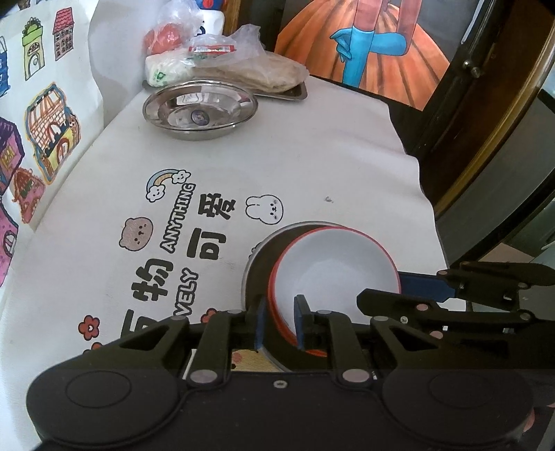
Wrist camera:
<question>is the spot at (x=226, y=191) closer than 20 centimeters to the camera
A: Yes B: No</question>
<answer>B</answer>
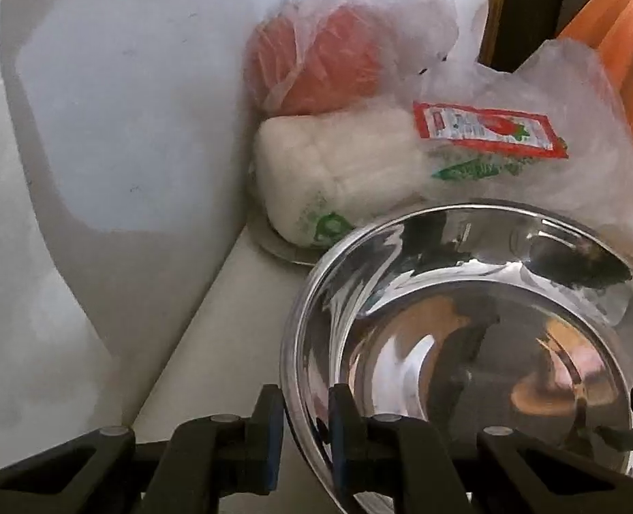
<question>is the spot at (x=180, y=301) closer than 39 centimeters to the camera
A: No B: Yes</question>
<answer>B</answer>
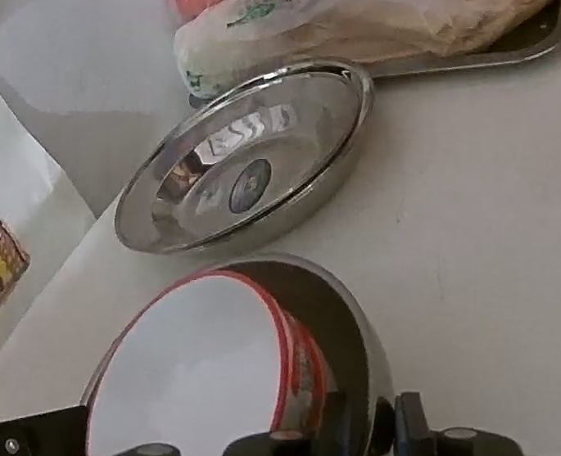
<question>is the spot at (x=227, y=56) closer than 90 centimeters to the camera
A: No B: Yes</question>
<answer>B</answer>
